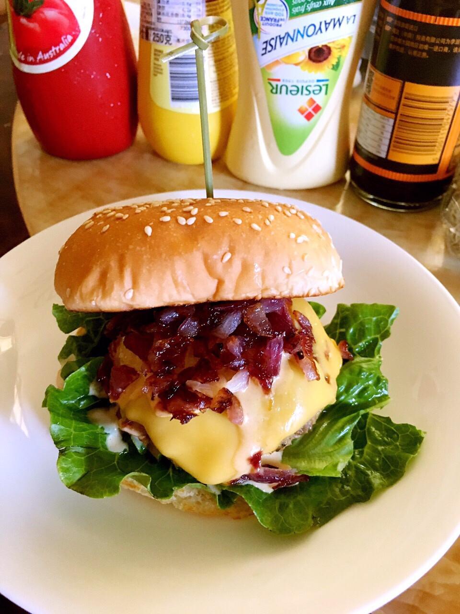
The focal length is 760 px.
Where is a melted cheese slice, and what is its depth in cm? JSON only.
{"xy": [259, 411], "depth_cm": 28.2}
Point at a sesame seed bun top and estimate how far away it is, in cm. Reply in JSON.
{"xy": [194, 254], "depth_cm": 26.0}
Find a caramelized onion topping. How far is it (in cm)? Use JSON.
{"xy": [208, 352], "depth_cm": 28.4}
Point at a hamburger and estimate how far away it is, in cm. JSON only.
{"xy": [212, 361], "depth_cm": 28.2}
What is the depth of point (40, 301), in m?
0.348
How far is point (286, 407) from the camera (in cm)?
28.4
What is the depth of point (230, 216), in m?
0.271
